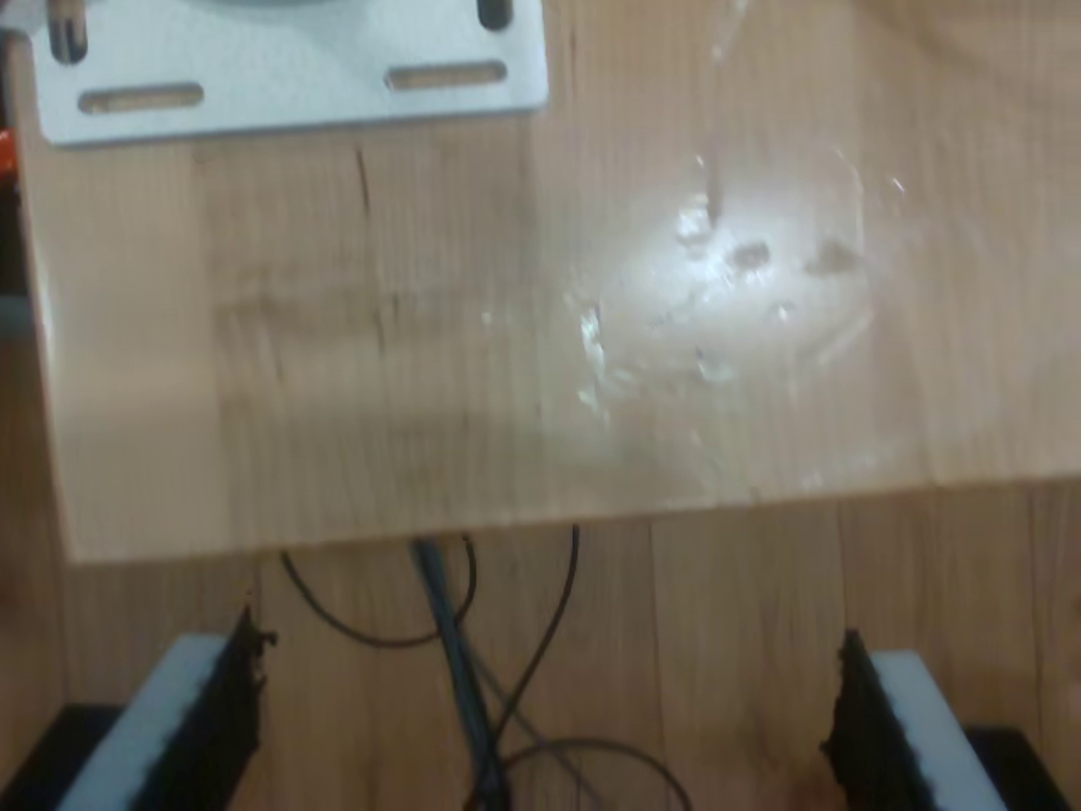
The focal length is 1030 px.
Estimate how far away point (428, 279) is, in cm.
28.5
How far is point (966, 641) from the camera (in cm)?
108.4
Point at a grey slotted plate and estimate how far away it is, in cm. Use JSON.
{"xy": [276, 63], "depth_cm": 27.7}
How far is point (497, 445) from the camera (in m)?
0.289
